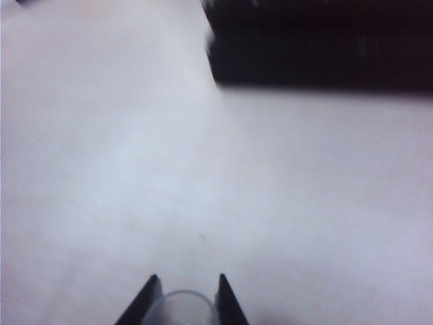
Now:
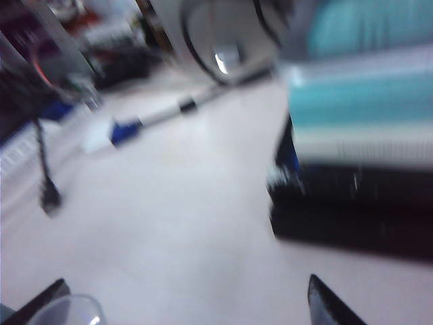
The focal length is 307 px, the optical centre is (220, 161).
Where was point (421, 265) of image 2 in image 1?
[403, 105]
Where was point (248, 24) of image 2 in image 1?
out of view
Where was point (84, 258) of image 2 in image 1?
out of view
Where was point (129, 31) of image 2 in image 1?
out of view
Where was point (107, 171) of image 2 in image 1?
[9, 32]
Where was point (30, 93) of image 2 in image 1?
out of view
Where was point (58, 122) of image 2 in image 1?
out of view
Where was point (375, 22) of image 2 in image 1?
out of view
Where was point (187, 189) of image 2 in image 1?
[107, 42]
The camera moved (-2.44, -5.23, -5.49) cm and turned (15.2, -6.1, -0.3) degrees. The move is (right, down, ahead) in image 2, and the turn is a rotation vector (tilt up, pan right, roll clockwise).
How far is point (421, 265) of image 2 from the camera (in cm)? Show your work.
Same point in image 1: (403, 105)
Lens distortion: small
Without the rotation = (403, 105) rotated by (-15.2, 6.1, 0.3) degrees = (448, 187)
Parallax in y = 187 - 265 = -78 px
Pixels from centre = 187 - 161 = 26 px
Depth = (focal length · move down - pixels from centre · move ahead) / parallax = (307 · (-5.23) - 26 · (-5.49)) / (-78) = (-1605.61 - (-142.74)) / (-78) = -1462.87 / (-78) = 18.8 cm
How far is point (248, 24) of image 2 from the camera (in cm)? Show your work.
Same point in image 1: out of view, so can't triangulate
Estimated depth ≈ 39.2 cm
